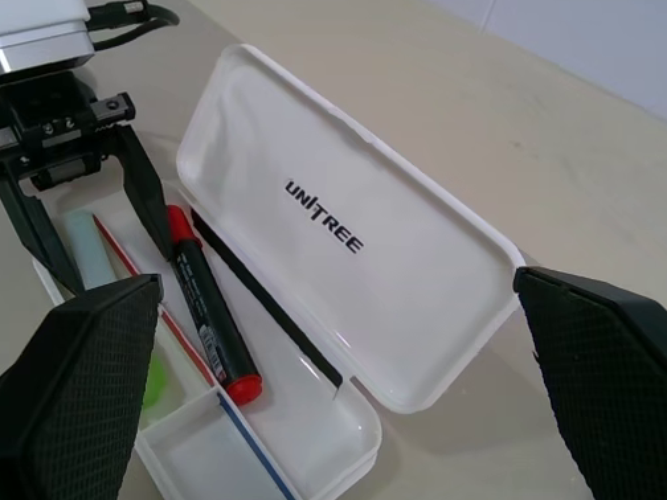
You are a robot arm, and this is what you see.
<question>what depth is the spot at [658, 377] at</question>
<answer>Close to 6.6 cm.</answer>
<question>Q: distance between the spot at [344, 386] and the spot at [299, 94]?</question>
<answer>14.2 cm</answer>
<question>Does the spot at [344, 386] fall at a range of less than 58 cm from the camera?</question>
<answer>yes</answer>
